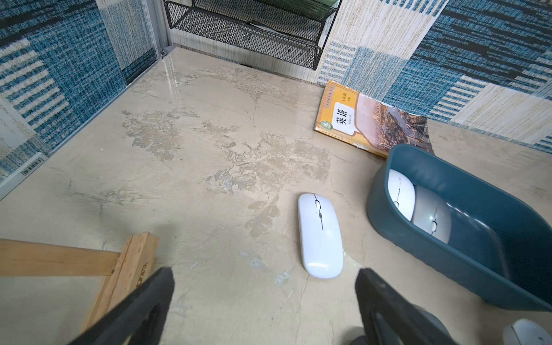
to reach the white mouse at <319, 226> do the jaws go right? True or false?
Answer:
true
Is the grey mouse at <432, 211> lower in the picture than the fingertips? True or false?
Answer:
false
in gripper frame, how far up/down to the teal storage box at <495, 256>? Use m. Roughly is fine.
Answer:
0.17 down
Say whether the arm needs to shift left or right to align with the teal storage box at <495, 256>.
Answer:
right
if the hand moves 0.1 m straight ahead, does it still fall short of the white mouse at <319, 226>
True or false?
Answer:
true
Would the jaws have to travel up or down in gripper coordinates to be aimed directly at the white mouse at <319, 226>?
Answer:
down
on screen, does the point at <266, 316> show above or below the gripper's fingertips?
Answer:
below
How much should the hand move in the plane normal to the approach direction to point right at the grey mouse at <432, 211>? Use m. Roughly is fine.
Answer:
0.26 right / 0.11 down
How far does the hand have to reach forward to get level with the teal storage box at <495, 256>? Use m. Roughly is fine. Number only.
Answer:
0.15
